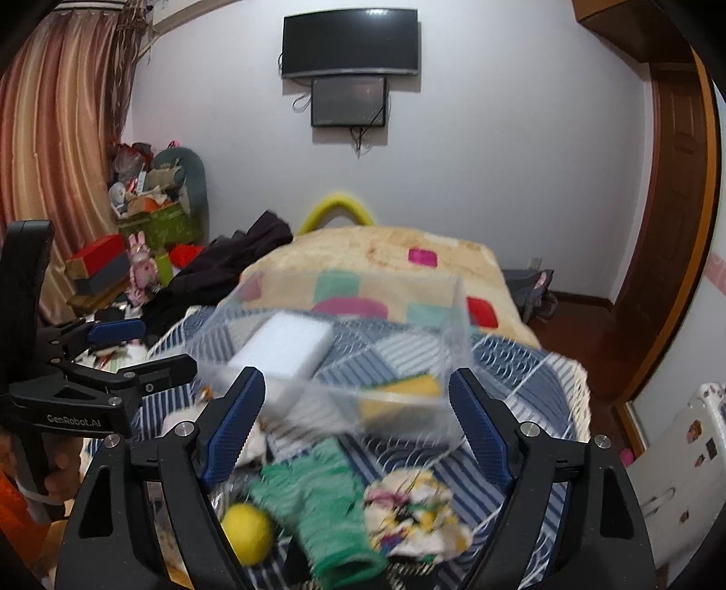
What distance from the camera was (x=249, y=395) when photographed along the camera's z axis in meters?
0.095

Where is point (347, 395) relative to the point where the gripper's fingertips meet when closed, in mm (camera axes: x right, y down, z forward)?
(-7, 28, 58)

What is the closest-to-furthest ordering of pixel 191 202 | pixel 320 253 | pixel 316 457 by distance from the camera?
pixel 316 457 → pixel 320 253 → pixel 191 202

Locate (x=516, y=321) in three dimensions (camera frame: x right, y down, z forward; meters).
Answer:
(0.378, 0.045, 0.580)

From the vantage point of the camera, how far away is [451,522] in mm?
139

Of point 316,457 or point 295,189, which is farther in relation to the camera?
point 295,189

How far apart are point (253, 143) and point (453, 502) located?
5.860 ft

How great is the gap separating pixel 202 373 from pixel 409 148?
4.853 feet

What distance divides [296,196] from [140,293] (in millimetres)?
1027

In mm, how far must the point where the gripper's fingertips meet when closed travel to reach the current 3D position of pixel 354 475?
92

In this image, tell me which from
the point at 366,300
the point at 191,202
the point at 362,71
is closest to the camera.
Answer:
the point at 366,300

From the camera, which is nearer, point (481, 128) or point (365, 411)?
point (365, 411)

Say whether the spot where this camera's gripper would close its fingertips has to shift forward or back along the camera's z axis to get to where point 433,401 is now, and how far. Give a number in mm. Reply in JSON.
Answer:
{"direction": "forward", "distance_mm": 44}

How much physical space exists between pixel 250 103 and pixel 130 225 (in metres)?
1.016

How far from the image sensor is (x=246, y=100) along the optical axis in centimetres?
125.4

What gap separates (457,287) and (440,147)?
1.346 m

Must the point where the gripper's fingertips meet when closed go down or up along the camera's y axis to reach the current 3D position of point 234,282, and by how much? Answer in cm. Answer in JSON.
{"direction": "up", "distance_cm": 9.6}

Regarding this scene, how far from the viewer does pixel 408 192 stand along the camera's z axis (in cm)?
146.4

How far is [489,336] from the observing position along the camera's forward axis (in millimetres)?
311

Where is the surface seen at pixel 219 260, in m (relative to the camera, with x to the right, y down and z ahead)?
(-0.458, -0.141, 0.864)

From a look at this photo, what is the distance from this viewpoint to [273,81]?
1184mm

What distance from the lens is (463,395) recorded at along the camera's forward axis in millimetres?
98

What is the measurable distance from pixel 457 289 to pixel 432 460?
171mm

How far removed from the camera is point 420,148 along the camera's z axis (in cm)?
131.8

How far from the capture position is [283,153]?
142.2cm

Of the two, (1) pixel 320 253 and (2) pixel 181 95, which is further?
(2) pixel 181 95

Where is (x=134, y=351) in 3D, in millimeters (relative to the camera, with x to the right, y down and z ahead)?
(-622, 141, 601)
